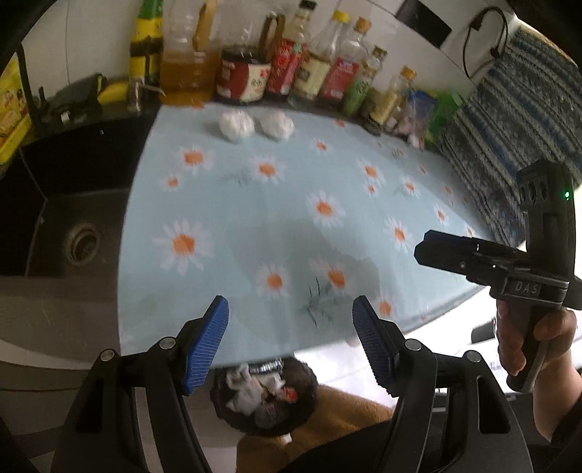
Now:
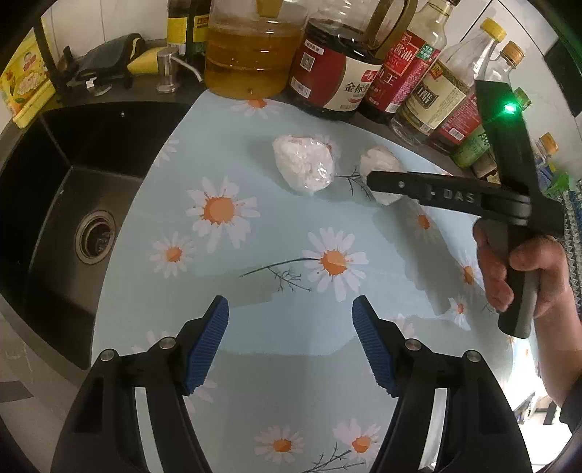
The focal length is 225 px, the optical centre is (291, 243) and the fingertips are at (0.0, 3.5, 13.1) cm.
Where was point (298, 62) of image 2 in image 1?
[219, 75]
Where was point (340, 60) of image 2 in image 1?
[245, 68]
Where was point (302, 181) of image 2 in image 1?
[238, 133]
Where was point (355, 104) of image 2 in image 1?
[260, 94]
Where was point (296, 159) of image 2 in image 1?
[233, 120]
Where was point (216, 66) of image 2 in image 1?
[169, 87]
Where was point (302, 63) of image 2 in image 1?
[222, 75]
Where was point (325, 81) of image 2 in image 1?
[238, 84]
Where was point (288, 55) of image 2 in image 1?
[212, 72]
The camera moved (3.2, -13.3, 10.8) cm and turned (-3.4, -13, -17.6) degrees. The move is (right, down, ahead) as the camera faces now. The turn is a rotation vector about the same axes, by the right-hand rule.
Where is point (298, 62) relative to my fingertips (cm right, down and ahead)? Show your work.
Match in image 1: (219, 75)
Lens distortion: too large to triangulate
Estimated depth ≈ 19.9 cm
Right of the camera ≈ 0.7 cm
Down from the camera ≈ -20.9 cm
From the fingertips = (right, down, depth) - fingertips = (0.7, -20.9, 19.9) - (0.0, 3.5, 13.1) = (0.7, -24.4, 6.8) cm
Would closing now pinch that exact spot? no
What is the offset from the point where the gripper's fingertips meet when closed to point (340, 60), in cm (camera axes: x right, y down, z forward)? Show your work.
Match in image 1: (245, 68)
Lens distortion: too large to triangulate
Estimated depth ≈ 16.9 cm
Right of the camera ≈ 5.0 cm
Down from the camera ≈ -18.6 cm
From the fingertips = (right, down, depth) - fingertips = (5.0, -18.6, 16.9) - (0.0, 3.5, 13.1) = (5.0, -22.1, 3.8) cm
Would closing now pinch that exact spot? no
